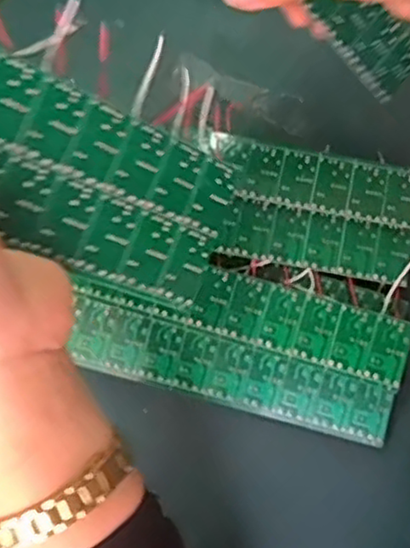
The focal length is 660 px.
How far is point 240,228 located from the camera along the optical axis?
15.20 inches

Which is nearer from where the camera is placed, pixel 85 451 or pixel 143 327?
pixel 85 451

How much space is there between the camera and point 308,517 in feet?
1.233

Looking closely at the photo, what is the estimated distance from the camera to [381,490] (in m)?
0.374

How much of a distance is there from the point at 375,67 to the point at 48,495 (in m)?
0.261

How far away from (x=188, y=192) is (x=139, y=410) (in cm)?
14.7

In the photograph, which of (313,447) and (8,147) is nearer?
(8,147)

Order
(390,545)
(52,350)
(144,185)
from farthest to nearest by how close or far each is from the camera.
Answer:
(390,545), (144,185), (52,350)

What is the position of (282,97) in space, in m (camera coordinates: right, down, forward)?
(0.052, -0.119, 0.437)

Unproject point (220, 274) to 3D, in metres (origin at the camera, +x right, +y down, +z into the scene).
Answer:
(0.010, 0.000, 0.381)

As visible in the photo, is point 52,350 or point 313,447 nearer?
point 52,350

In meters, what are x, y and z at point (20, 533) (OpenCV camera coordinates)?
(-0.063, 0.089, 0.247)

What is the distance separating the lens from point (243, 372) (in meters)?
0.384

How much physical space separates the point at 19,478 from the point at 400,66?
0.275 meters

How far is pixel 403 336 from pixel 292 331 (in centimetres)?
6.1

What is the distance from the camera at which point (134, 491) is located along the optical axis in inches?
10.75

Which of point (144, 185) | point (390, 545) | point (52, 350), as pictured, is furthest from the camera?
point (390, 545)

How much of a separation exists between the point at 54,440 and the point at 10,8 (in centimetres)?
35.6

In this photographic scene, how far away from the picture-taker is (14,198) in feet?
0.899

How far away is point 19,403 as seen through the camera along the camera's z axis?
239 mm

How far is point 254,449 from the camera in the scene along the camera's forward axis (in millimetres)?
392

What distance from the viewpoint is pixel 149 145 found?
0.977 feet

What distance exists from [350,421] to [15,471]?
7.74 inches
